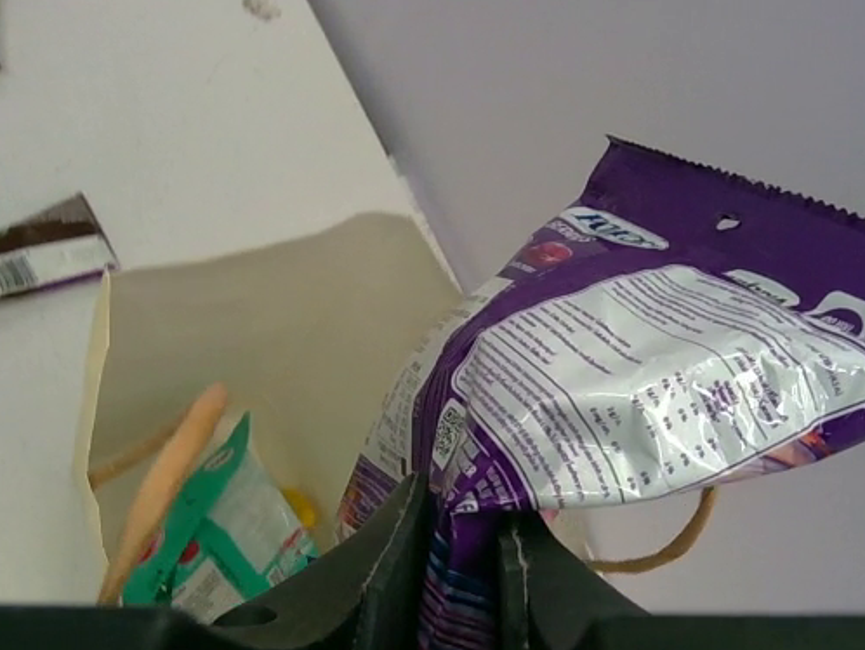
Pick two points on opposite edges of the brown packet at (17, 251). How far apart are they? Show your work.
Physical size ≈ 4.0 cm
Endpoints: (9, 226), (30, 291)
Size in the image = √((30 − 9)² + (291 − 226)²) = 68 px
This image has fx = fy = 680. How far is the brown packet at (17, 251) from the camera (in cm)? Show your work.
Depth = focal length × physical size / size in the image = 680 × 4.0 / 68 = 40.0 cm
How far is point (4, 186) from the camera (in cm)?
43.9
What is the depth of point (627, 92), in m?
0.433
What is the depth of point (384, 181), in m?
0.605
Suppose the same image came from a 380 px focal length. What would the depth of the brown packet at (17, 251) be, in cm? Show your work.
Depth = focal length × physical size / size in the image = 380 × 4.0 / 68 = 22.4 cm
